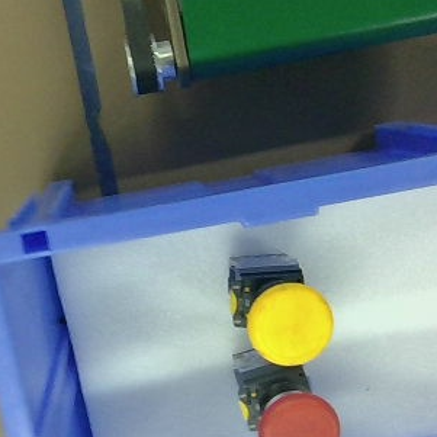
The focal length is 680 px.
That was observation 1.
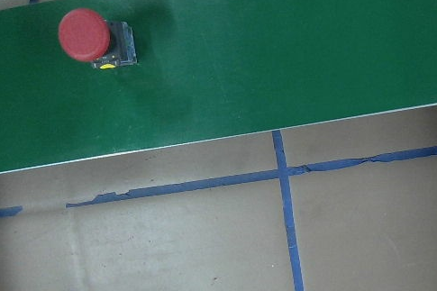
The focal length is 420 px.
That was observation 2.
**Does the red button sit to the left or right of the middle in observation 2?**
left

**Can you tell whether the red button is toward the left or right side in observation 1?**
right

